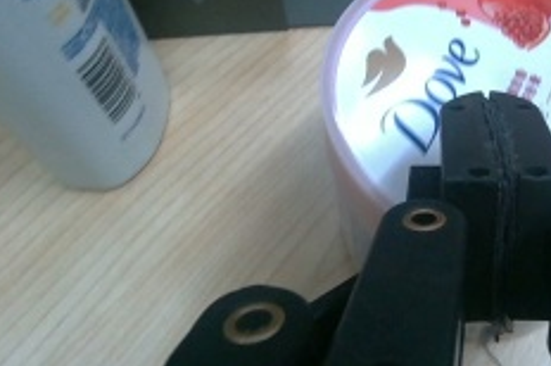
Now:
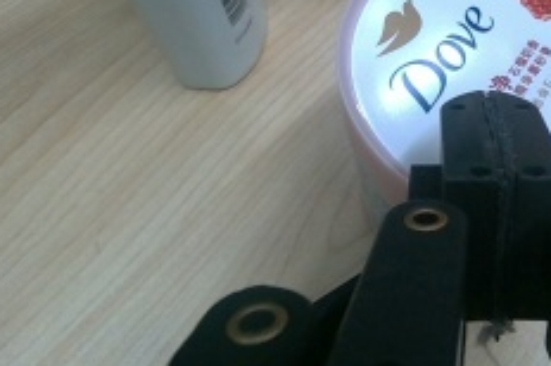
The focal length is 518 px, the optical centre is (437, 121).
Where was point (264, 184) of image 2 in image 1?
[150, 307]
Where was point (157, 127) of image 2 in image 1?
[26, 237]
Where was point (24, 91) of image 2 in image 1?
out of view
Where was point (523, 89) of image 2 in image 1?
hidden
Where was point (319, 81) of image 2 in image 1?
[224, 176]
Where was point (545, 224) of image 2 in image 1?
on the gripper
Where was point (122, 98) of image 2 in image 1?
out of view
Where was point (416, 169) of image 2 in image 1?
on the gripper
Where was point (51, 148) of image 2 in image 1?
out of view
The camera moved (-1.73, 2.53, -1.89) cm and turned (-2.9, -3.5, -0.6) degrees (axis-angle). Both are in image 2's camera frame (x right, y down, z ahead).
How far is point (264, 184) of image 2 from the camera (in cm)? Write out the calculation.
In image 1: (150, 307)
Lens distortion: small
Without the rotation = (150, 307) rotated by (2.9, 3.5, 0.6) degrees = (193, 270)
Disparity in y = 270 - 184 = 86 px
Pixels from centre = 270 - 121 = 149 px
Depth = (focal length · move down - pixels from centre · move ahead) / disparity = (518 · 2.53 - 149 · (-1.89)) / 86 = (1310.54 - (-281.61)) / 86 = 1592.15 / 86 = 18.5 cm
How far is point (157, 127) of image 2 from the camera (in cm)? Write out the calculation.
In image 1: (26, 237)
Lens distortion: small
Without the rotation = (26, 237) rotated by (2.9, 3.5, 0.6) degrees = (78, 201)
Disparity in x = 78 - 157 = -79 px
Pixels from centre = 78 - 437 = -359 px
Depth = (focal length · move right - pixels from centre · move ahead) / disparity = (518 · (-1.73) - (-359) · (-1.89)) / (-79) = (-896.14 - 678.51) / (-79) = -1574.65 / (-79) = 19.9 cm
